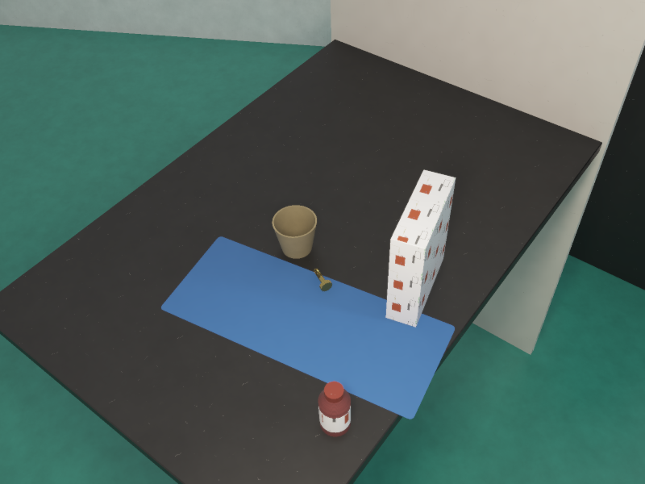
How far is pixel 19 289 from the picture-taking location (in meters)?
1.304

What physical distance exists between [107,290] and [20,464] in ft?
3.360

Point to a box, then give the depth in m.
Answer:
[418,247], 1.057 m

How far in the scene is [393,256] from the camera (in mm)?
1098

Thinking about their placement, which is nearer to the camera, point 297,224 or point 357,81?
point 297,224

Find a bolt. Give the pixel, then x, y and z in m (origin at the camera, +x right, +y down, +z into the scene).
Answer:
[324, 282], at (0.004, 0.076, 1.260)

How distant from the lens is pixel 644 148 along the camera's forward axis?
200.5 cm

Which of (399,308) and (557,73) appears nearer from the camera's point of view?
(399,308)

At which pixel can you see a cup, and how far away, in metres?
[295, 226], 1.353 metres

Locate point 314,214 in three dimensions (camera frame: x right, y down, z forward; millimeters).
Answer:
(-16, -52, 1305)

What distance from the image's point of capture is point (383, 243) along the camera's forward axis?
1.352m

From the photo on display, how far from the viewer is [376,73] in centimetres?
174.3

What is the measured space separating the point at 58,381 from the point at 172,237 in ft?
1.177

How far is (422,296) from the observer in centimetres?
118.4

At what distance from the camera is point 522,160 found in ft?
4.922

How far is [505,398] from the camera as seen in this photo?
6.845ft

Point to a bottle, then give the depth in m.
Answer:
[334,409], 1.023 m

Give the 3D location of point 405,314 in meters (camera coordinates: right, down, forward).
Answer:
(0.148, 0.128, 1.197)

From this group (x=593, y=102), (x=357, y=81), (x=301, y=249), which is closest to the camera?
(x=301, y=249)

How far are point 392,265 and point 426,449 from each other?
105.8 centimetres

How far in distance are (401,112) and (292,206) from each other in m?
0.466
